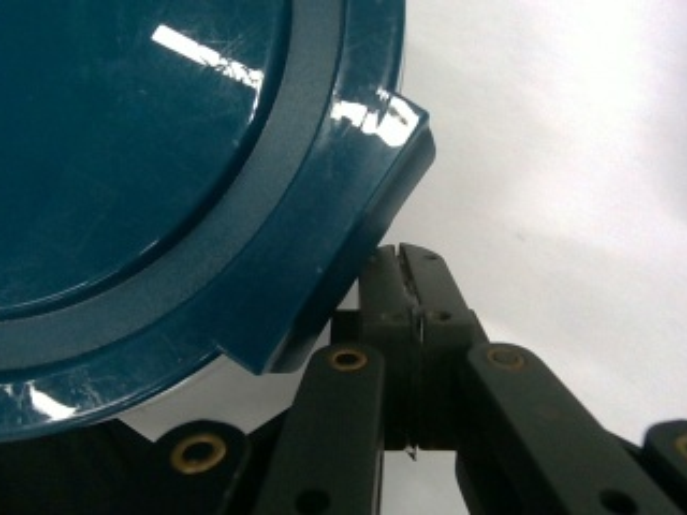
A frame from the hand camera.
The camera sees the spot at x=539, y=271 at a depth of 14 cm.
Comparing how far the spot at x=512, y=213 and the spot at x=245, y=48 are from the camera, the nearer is the spot at x=245, y=48.
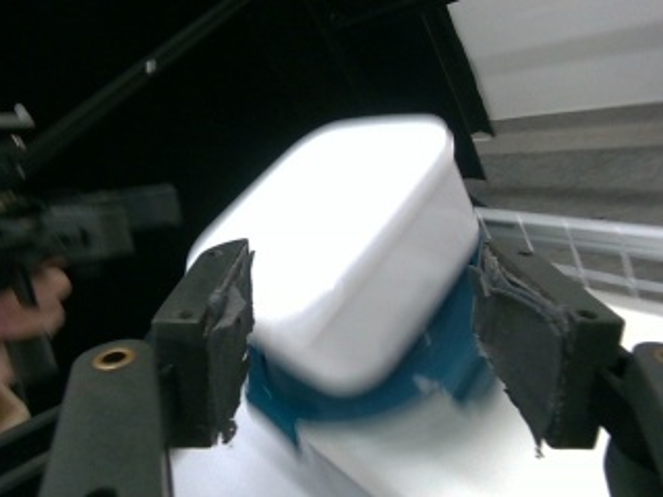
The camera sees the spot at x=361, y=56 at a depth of 150 cm.
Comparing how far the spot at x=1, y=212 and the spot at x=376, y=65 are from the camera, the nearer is the spot at x=1, y=212.
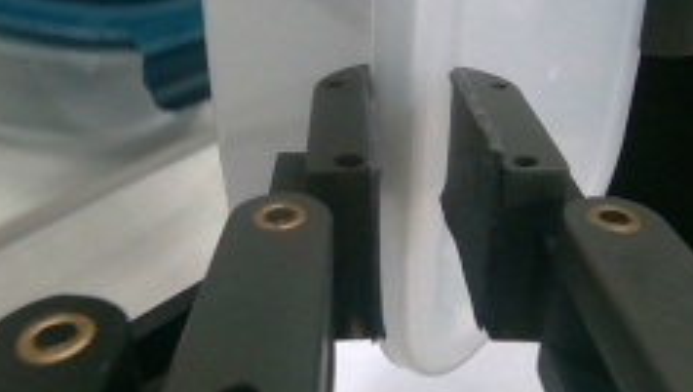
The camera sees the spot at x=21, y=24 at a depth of 17 cm.
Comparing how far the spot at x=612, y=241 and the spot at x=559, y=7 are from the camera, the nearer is the spot at x=612, y=241.
